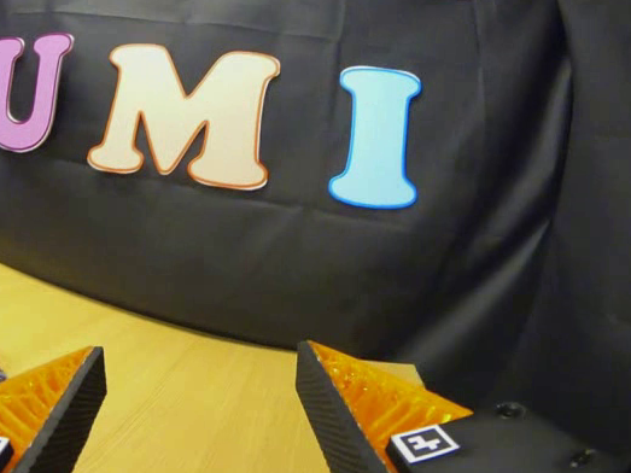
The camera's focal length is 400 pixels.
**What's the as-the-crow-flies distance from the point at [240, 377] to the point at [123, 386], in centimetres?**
approx. 20.1 cm

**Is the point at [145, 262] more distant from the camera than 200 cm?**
no

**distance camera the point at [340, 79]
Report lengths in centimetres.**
approx. 72.5 cm

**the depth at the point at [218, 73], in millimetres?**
approx. 694 mm

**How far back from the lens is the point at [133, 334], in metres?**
approx. 0.657 m

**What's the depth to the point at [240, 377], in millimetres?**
approx. 625 mm

